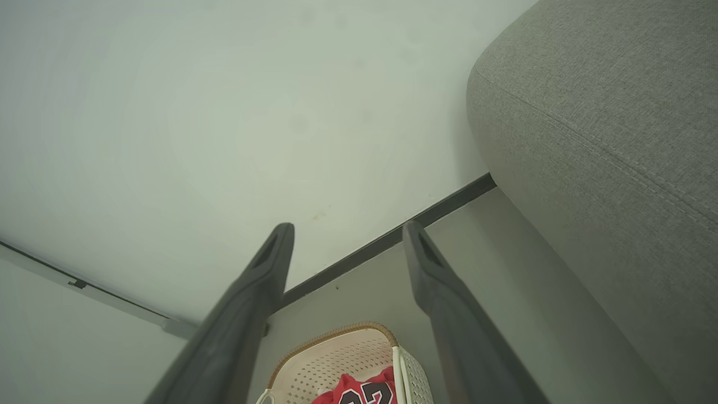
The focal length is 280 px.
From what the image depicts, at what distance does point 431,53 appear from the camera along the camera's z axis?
17.69 inches

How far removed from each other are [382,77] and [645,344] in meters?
0.48

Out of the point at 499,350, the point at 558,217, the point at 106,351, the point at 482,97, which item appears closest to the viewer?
the point at 499,350

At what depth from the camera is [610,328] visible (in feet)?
1.25

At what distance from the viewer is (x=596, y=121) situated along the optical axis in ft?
0.68

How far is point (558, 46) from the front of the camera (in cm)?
26.5

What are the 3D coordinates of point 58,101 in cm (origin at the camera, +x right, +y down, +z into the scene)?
(-52.6, -21.2, 44.7)

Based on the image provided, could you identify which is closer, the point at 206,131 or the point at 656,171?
the point at 656,171

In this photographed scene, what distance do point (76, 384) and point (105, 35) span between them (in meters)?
0.77

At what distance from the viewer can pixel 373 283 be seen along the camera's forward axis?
28.31 inches

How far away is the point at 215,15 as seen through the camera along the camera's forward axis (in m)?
0.40

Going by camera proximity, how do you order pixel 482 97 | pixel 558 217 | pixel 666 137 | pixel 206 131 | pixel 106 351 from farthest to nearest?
pixel 106 351, pixel 206 131, pixel 482 97, pixel 558 217, pixel 666 137

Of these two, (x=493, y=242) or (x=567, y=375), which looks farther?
(x=493, y=242)

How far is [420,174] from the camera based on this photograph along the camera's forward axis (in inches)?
23.93

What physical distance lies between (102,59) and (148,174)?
217mm

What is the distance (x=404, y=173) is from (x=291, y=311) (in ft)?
1.85

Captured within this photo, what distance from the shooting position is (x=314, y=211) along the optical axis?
2.138 feet

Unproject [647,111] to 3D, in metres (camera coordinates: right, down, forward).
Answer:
(0.195, -0.076, 0.177)

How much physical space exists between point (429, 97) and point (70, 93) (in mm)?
626

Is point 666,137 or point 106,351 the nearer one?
point 666,137

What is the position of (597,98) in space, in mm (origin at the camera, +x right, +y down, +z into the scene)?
(189, -99, 211)

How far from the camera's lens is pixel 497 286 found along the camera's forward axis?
0.52m

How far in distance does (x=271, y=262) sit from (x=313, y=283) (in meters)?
0.76
